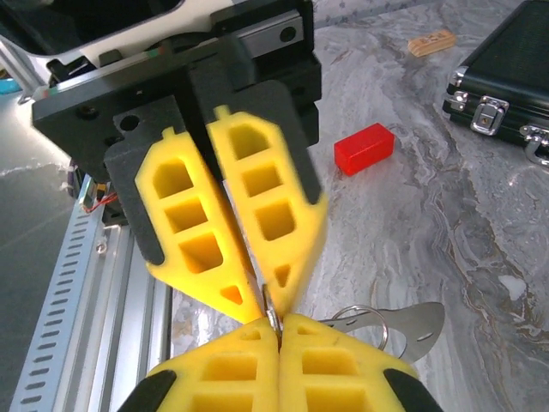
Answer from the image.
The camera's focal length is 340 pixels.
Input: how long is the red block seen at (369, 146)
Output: About 2.7 in, I think.
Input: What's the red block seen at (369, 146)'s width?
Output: It measures about 1.5 in.
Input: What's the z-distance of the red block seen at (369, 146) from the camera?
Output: About 14.0 in from the camera.
